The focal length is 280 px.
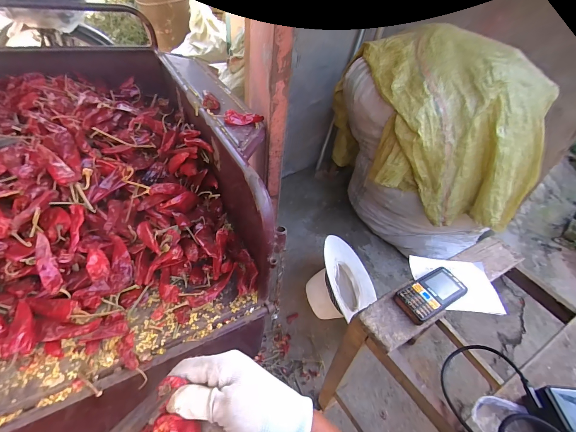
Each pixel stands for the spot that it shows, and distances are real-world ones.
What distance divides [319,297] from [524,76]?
0.842m

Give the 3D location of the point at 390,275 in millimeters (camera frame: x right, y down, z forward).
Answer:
(373, 215, 1016)

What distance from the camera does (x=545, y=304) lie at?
515 mm

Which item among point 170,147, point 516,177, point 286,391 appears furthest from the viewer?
point 516,177

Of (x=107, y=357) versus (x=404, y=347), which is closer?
(x=107, y=357)

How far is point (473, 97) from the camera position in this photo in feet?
2.387

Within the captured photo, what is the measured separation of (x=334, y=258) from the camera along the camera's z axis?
85.9 cm

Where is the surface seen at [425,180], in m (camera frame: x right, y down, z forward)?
(0.407, -0.105, 0.831)

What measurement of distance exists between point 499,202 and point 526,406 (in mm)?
594

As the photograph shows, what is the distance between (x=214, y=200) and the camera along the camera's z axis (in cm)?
62.5

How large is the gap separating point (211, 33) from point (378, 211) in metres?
1.715

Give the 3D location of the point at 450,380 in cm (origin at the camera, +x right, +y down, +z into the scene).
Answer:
(46.1, 46.5, 79.4)

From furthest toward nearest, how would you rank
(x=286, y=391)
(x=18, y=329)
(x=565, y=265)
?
(x=565, y=265) > (x=18, y=329) > (x=286, y=391)

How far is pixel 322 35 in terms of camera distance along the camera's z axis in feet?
3.461

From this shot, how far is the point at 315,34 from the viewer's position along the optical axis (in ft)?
3.416

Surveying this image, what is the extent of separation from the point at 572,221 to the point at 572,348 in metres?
1.088

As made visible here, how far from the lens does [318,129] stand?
135.7 cm

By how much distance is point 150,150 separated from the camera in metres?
0.606

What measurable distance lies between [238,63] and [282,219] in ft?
2.560

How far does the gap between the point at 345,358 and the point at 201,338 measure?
0.266 meters

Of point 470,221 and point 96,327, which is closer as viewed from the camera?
point 96,327

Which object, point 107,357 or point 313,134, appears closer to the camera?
point 107,357

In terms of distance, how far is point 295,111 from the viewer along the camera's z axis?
1216 millimetres
